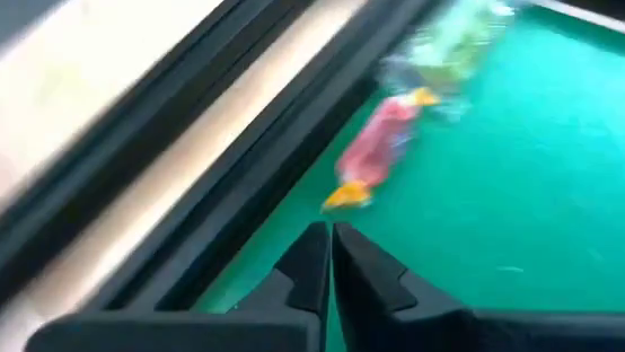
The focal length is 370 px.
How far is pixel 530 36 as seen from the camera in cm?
14.8

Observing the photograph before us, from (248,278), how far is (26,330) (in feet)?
0.246

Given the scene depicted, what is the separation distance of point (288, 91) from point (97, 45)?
113 millimetres

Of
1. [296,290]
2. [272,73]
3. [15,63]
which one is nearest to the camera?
[296,290]

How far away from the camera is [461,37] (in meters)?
0.144

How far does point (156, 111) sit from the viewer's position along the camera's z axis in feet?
0.458

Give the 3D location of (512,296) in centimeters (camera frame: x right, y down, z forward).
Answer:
(5.9, 3.6, 10.9)

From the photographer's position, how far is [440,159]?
0.430 ft

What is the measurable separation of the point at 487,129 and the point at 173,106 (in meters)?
0.120

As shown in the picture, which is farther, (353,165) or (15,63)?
(15,63)

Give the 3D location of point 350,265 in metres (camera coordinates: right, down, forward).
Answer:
(0.008, 0.020, 0.080)

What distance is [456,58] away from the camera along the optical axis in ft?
0.466

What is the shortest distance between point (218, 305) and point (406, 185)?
0.247 feet

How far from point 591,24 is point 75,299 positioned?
0.719 ft

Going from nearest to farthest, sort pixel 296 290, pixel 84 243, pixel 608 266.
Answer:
1. pixel 296 290
2. pixel 608 266
3. pixel 84 243

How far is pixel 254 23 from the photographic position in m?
0.158

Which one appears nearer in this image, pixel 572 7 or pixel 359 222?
pixel 359 222

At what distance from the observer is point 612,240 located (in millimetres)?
112

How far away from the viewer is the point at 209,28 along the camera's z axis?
15.5 cm

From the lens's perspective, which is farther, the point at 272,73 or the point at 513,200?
the point at 272,73

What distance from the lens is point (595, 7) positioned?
0.487ft

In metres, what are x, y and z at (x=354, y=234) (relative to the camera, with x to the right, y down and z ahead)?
(0.011, 0.015, 0.096)

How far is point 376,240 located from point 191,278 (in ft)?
0.201
